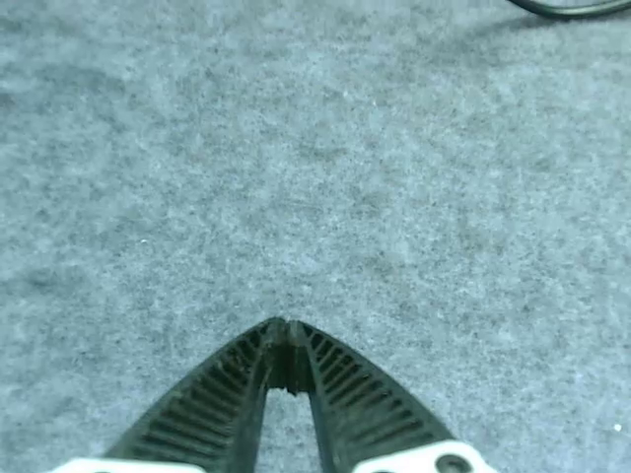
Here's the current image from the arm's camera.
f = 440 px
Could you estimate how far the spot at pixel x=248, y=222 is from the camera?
15.1 centimeters
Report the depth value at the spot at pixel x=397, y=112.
16.3 centimeters
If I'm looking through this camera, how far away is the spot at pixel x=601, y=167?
16.6 centimeters
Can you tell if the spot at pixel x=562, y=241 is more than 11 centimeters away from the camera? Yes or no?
Yes
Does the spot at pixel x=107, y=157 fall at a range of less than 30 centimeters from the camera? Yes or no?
Yes
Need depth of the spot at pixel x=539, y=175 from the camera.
16.2 centimeters
